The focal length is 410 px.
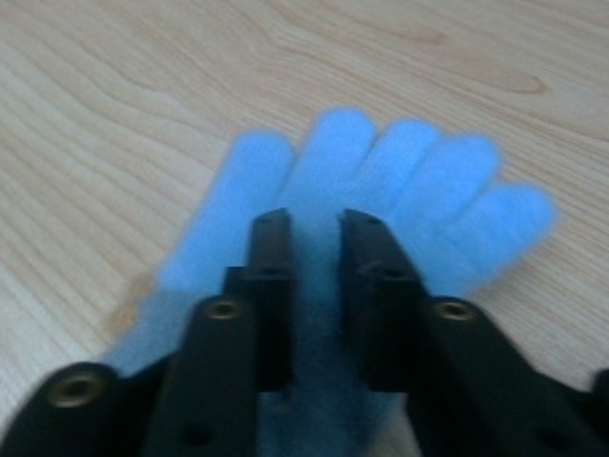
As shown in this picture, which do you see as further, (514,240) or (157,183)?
(157,183)

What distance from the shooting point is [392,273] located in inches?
3.05

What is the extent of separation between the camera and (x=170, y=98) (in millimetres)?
146

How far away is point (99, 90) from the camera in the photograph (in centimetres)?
14.6

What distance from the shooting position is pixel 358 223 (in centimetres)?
9.4

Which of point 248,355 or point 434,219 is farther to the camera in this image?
point 434,219

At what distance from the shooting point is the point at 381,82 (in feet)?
0.510

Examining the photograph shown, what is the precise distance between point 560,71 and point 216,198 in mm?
142

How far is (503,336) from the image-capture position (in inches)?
2.62

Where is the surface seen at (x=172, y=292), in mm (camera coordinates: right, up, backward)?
(-30, -15, -93)

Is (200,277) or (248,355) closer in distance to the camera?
(248,355)

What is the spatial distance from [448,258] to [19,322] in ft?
0.365

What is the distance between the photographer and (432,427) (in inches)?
2.62

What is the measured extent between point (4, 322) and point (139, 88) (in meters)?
0.091

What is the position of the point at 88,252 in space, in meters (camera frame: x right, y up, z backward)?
(-0.062, -0.007, -0.114)

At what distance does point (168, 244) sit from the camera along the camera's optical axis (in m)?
0.114

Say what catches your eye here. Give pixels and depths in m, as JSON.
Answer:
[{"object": "blue glove", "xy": [402, 179], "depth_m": 0.116}]

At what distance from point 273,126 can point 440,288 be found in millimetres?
78
